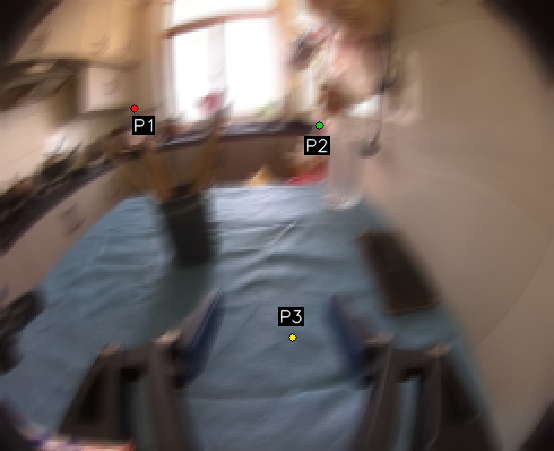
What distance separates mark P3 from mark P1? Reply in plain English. I get 243.2 cm.
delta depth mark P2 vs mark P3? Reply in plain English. Around 106.2 cm deeper.
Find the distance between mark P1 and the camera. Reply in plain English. It's about 151.8 cm away.
